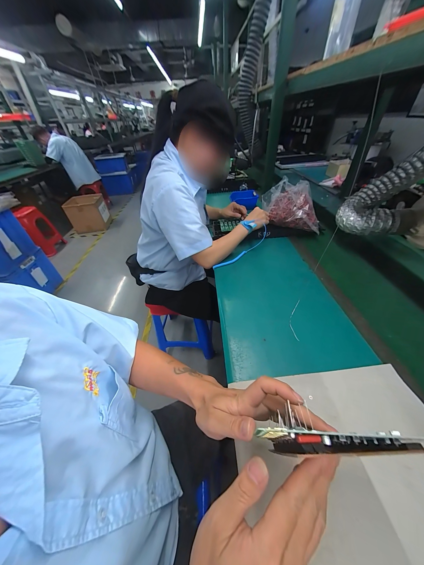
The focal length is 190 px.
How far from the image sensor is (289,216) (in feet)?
2.265

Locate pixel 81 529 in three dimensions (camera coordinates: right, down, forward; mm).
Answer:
(-127, 241, 184)

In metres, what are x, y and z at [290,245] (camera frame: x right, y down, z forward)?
(0.290, -0.136, 0.700)

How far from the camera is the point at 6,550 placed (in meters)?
0.132

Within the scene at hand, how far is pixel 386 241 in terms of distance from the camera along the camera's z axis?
0.649 m

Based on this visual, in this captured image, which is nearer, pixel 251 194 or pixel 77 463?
pixel 77 463

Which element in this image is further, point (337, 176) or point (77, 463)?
point (337, 176)

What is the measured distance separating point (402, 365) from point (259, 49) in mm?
1752

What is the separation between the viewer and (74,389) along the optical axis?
0.228 meters

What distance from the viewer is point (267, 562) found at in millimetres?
133

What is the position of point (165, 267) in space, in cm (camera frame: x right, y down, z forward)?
(-18.1, -6.0, 75.5)

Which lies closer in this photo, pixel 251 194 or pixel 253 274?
pixel 253 274

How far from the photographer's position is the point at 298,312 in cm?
47.2

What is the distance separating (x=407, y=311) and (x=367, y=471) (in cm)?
37.7

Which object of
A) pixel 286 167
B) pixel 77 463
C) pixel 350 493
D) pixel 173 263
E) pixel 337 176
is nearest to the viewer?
pixel 77 463

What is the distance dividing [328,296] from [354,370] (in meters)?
0.199

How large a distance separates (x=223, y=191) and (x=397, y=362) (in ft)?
3.807

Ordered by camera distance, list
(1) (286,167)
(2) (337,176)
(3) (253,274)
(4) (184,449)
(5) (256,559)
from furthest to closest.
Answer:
1. (1) (286,167)
2. (2) (337,176)
3. (3) (253,274)
4. (4) (184,449)
5. (5) (256,559)

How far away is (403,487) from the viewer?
0.242 meters

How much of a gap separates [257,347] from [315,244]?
1.625ft

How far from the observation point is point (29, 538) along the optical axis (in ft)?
0.476

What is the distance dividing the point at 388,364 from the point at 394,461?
15.3 centimetres

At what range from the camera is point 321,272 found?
1.846ft
